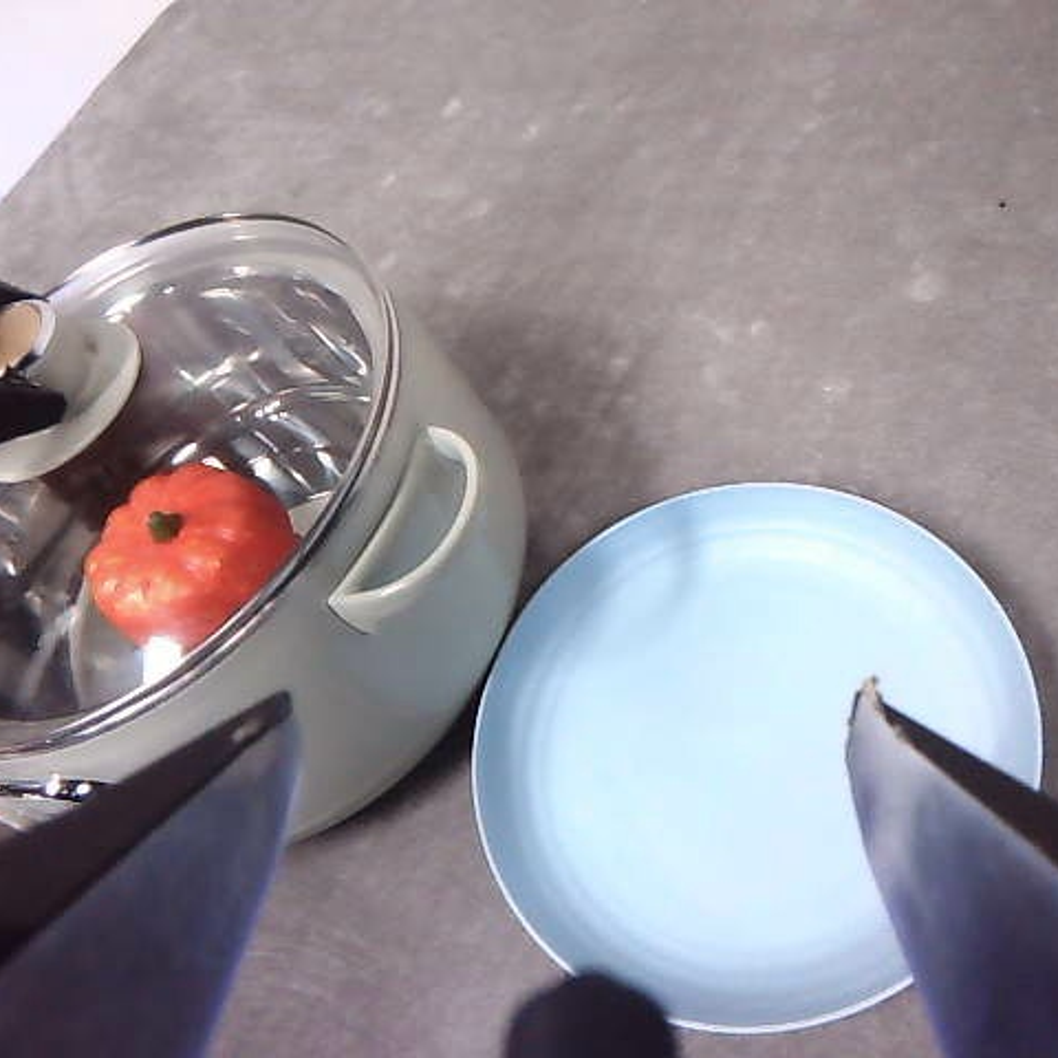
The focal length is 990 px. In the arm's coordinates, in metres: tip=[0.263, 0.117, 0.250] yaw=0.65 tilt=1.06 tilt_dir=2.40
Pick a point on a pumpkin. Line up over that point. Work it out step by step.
Pumpkin: at (197, 538)
Spot straight below the gripper: (799, 1049)
Offset right in the image ≈ -0.191 m
Offset up in the image ≈ 0.165 m
Image right, in the arm's axes = (cos(yaw), sin(yaw)) = (cos(0.65), sin(0.65)) = (0.796, 0.605)
Image up, in the arm's axes = (-sin(yaw), cos(yaw)) = (-0.605, 0.796)
Move = offset right × image right + offset up × image up = -0.191 × (0.796, 0.605) + 0.165 × (-0.605, 0.796) = (-0.252, 0.016) m
Target = tip + move = (0.263, 0.117) + (-0.252, 0.016) = (0.011, 0.133) m
Distance to move = √((-0.252)² + 0.016²) = 0.253 m
Lined up before the move (within 0.02 m)? 0.253 ≥ 0.02, so no
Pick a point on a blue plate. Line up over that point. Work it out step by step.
Blue plate: at (677, 904)
Spot straight below the gripper: (799, 1049)
Offset right in the image ≈ 0.019 m (as if seen from straight overhead; perspective puts the point's pixel left of the landing spot)
Offset up in the image ≈ -0.036 m (as if seen from straight overhead; perspective puts the point's pixel above the landing spot)
Image right, in the arm's axes = (cos(yaw), sin(yaw)) = (cos(0.65), sin(0.65)) = (0.796, 0.605)
Image up, in the arm's axes = (-sin(yaw), cos(yaw)) = (-0.605, 0.796)
Move = offset right × image right + offset up × image up = 0.019 × (0.796, 0.605) + (-0.036) × (-0.605, 0.796) = (0.037, -0.017) m
Target = tip + move = (0.263, 0.117) + (0.037, -0.017) = (0.300, 0.100) m
Distance to move = √(0.037² + (-0.017)²) = 0.041 m
Lined up before the move (within 0.02 m)? 0.041 ≥ 0.02, so no
